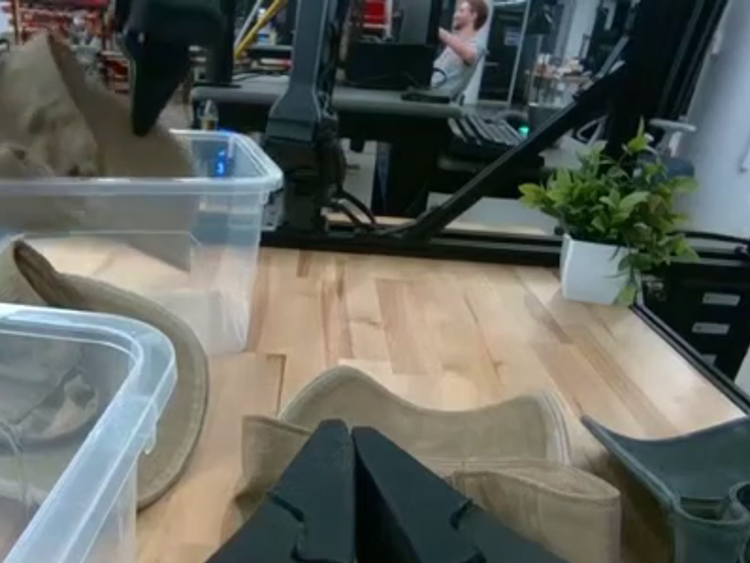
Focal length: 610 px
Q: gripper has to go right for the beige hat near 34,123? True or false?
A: false
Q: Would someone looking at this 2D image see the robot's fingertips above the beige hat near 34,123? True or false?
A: false
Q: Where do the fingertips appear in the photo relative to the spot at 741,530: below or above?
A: above
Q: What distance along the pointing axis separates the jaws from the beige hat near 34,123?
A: 36.1 cm
